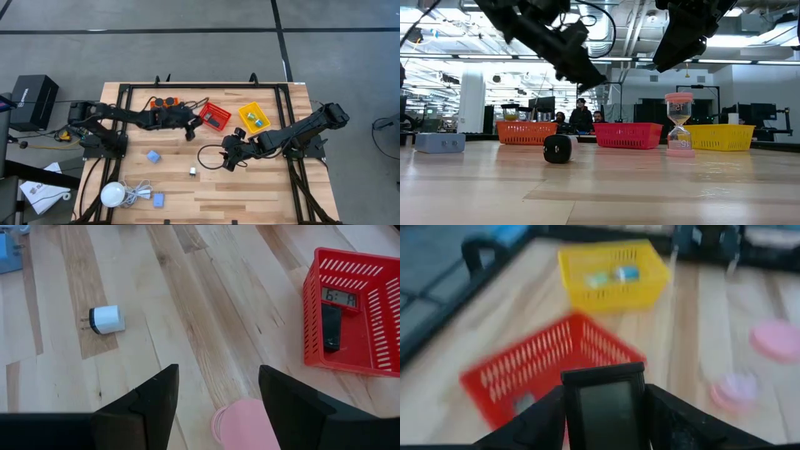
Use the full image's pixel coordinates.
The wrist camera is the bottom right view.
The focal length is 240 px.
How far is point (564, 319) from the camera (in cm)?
28.2
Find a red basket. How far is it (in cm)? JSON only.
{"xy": [554, 367], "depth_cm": 29.6}
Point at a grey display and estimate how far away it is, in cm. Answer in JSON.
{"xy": [607, 418], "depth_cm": 9.2}
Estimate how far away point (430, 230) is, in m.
2.580
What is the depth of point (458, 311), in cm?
37.3
